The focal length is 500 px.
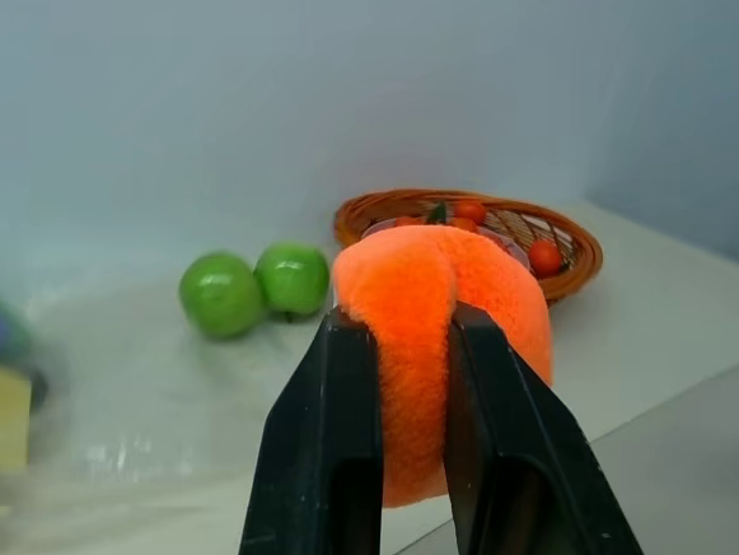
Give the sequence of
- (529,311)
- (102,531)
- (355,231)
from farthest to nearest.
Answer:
(355,231), (102,531), (529,311)

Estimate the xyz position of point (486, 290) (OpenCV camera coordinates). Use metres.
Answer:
(0.024, 0.003, 0.105)

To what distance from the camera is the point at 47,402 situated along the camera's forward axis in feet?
1.074

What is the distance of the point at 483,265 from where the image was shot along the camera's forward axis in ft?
0.356

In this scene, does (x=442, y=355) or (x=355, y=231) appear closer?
(x=442, y=355)

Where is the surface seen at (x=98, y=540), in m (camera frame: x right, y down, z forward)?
(-0.146, 0.142, 0.261)

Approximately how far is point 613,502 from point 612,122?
0.857 meters

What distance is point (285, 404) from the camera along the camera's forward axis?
0.229ft

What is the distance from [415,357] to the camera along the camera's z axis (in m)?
0.082

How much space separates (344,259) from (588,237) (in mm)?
462

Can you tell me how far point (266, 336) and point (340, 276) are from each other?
354mm

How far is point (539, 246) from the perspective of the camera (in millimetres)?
496

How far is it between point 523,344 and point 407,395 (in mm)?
34

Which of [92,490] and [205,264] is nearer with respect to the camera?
[92,490]

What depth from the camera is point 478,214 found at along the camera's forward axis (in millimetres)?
567

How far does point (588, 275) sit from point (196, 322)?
13.17 inches

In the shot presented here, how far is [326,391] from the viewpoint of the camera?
0.225ft

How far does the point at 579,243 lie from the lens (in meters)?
0.500

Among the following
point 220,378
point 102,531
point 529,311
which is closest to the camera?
point 529,311

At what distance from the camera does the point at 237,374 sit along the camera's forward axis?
388 millimetres

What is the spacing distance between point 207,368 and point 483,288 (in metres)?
0.330

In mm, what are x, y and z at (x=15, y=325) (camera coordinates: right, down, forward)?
(-267, 36, 366)

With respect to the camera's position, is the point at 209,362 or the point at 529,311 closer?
the point at 529,311
